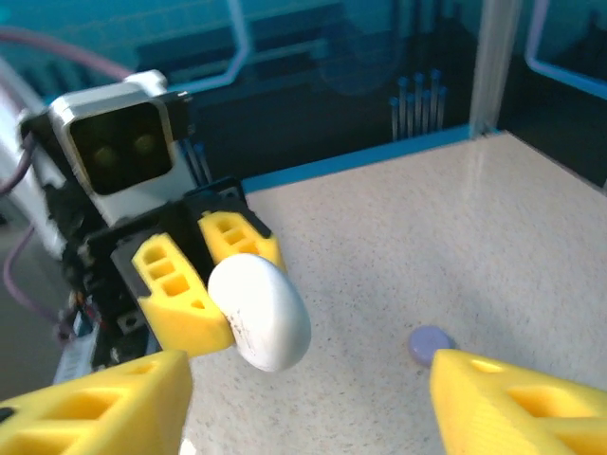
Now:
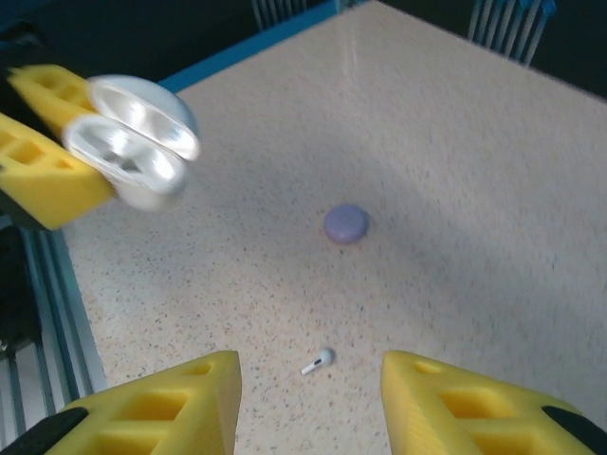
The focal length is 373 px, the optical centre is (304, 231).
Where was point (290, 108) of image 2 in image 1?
[404, 218]
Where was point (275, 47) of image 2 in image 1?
[403, 159]
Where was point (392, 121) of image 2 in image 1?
[501, 256]
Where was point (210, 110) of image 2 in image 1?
[331, 201]
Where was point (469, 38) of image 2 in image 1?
[604, 189]
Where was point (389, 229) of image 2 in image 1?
hidden
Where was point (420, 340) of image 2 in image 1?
out of view
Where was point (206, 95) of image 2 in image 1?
[332, 187]
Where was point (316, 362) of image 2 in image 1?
out of view
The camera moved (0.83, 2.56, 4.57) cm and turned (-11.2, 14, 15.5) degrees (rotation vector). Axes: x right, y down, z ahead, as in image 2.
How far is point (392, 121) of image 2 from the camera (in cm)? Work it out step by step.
Match in image 1: (501, 256)
Lens distortion: small
With the camera's turn undone = (501, 256) rotated by (11.2, -14, -15.5) degrees = (389, 146)
Shift in y = 146 − 121 = 25 px
Pixels from centre = 146 − 231 = -85 px
Depth = (focal length × move down − pixels from centre × move ahead) ÷ shift = (373 × 2.56 − (-85) × 4.57) ÷ 25 = (954.88 − (-388.45)) ÷ 25 = 1343.33 ÷ 25 = 53.7 cm
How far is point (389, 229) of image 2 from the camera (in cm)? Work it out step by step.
Match in image 1: hidden, so can't triangulate
Depth ≈ 43.0 cm
